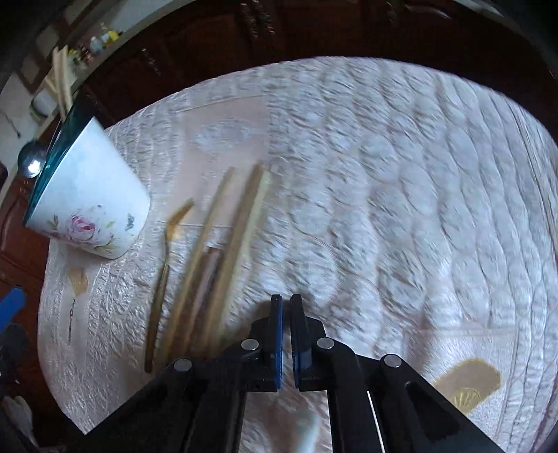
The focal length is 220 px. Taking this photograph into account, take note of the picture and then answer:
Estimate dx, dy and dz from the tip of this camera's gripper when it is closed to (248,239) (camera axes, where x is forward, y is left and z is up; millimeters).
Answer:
(15, 23, 42)

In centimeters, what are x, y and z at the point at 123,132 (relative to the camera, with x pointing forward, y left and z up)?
(20.6, 21.7, 16.0)

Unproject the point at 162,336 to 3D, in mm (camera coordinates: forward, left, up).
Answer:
(131, 87, -65)

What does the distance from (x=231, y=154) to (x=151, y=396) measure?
0.600 ft

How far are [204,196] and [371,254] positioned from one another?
0.137 meters

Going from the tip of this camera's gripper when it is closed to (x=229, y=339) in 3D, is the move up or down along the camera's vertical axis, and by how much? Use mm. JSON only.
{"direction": "down", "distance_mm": 20}

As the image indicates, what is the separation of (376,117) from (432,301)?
0.473 feet

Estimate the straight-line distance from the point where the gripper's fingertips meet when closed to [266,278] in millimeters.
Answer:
21

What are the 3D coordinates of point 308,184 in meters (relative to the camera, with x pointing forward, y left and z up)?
(0.150, -0.020, 0.046)

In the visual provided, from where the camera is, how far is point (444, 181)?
12.5cm

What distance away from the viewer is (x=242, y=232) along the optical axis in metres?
0.148

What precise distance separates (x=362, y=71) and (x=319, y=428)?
26.8 cm

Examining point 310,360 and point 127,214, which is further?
point 127,214

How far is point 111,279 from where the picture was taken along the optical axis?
0.165 m

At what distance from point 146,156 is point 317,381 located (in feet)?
0.891

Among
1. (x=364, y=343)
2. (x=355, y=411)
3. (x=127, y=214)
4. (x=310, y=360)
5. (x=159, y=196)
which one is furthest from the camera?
(x=159, y=196)

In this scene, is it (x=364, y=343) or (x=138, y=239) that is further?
(x=138, y=239)

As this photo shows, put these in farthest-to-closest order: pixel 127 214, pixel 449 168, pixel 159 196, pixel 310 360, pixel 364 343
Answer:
pixel 159 196 > pixel 127 214 > pixel 449 168 > pixel 364 343 > pixel 310 360

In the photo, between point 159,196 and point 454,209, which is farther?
point 159,196

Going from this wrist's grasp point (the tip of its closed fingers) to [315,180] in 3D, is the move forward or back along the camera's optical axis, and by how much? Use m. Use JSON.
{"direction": "forward", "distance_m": 0.020}

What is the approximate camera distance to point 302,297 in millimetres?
123

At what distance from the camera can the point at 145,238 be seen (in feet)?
0.562

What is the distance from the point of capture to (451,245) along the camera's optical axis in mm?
112

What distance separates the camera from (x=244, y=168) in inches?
6.61

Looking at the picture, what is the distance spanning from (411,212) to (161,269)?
0.191 metres

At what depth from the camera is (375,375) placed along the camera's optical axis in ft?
0.213

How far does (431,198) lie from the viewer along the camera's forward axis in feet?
0.411
